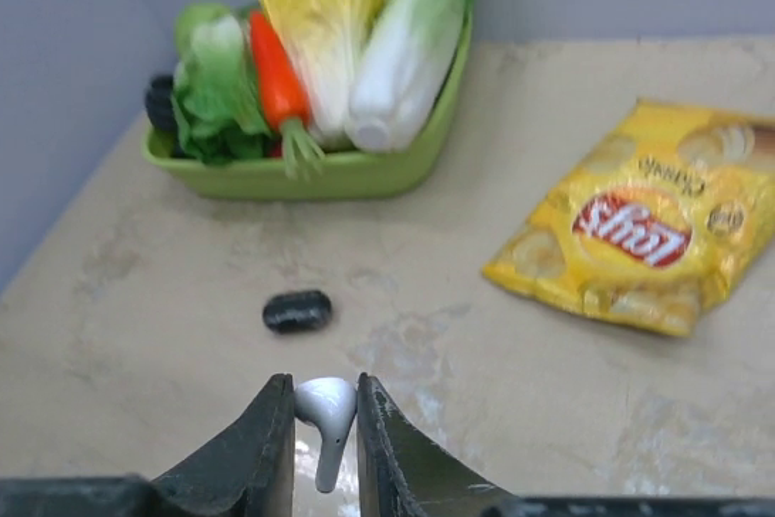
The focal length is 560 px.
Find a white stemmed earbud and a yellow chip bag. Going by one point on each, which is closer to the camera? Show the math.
White stemmed earbud: pixel (325, 401), depth ≈ 13.2 cm
Yellow chip bag: pixel (650, 233), depth ≈ 44.9 cm
Depths: 13.2 < 44.9
Closer to the camera: white stemmed earbud
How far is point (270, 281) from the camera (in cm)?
56.9
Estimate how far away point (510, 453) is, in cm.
40.6
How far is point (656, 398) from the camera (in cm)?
39.4
